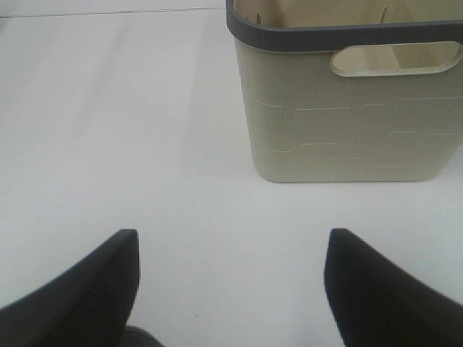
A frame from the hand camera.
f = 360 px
Compared with the fingertips, the beige basket at pixel <347, 138> sits off to the side by 120 mm to the right.
In the pointing direction, the distance still to close between the jaws and the beige basket at pixel <347, 138> is 239 mm.
